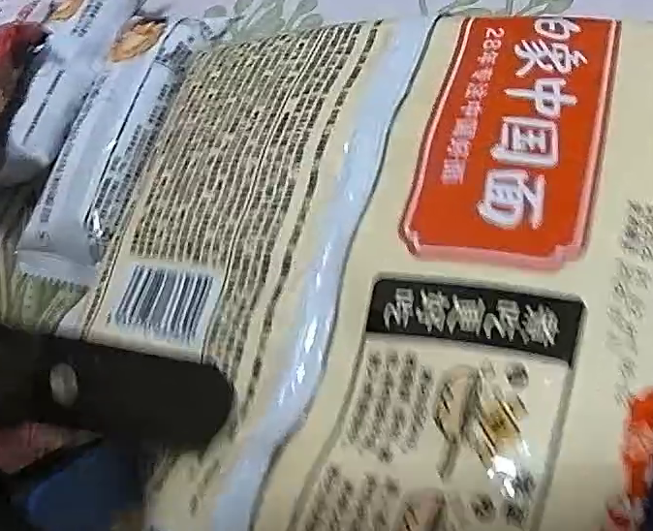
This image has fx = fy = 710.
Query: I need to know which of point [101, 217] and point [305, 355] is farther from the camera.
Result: That's point [101, 217].
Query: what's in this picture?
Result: a big cream food package with a red label and chinese writing lies on a patterned surface, with other packets beside it and a black gripper finger reaching in from the left.
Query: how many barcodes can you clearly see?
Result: just one
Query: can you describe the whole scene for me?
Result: a large cream package with chinese text, a red label and a barcode fills most of the view. some smaller, mostly white packets sit at the upper left, and a pale cloth with a leafy pattern shows along the top. a dark gripper finger comes in from the left edge, over the package.
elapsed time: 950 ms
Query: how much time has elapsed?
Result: 950 ms
